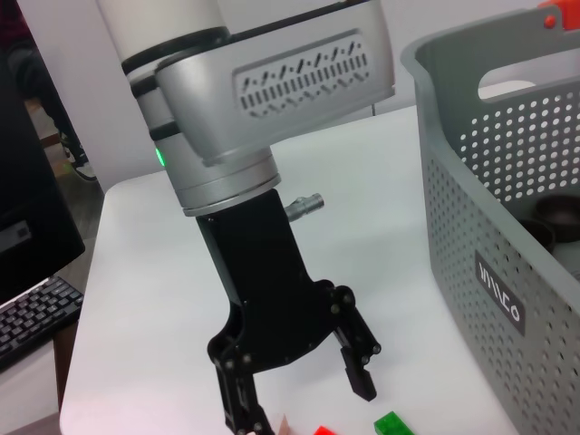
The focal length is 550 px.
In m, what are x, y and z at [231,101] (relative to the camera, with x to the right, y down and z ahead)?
(-0.028, -0.053, 0.244)

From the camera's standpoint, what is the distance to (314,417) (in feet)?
1.241

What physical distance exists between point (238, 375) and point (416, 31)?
56.7 centimetres

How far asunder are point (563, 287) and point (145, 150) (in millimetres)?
612

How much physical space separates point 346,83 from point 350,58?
0.011 meters

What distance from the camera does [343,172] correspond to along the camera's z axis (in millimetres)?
645

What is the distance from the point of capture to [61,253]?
2.563 feet

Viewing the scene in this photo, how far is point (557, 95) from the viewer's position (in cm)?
45.2

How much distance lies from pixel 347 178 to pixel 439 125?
0.951 ft

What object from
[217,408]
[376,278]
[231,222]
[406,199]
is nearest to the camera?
[231,222]

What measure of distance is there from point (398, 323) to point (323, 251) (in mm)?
120

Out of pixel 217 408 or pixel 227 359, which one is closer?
pixel 227 359

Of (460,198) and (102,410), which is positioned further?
(102,410)

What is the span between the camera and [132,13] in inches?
10.11

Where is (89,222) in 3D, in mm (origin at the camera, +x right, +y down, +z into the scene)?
(-746, 6, 2001)

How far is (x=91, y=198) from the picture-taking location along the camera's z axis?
84.46 inches

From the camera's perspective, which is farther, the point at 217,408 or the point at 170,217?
the point at 170,217

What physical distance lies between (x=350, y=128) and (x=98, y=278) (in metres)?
0.374

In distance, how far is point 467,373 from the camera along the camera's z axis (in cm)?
38.3

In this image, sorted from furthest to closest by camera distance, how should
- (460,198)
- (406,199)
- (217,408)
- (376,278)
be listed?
(406,199) > (376,278) > (217,408) > (460,198)

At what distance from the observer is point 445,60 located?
412 millimetres

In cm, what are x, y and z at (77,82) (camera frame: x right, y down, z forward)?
(-26.8, -17.0, 68.2)

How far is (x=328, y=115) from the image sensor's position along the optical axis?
0.848ft
